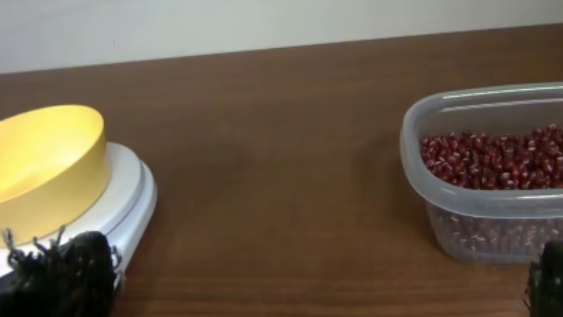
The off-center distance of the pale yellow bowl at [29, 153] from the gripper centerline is twenty-four centimetres left.
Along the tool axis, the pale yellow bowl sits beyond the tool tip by twenty-three centimetres.
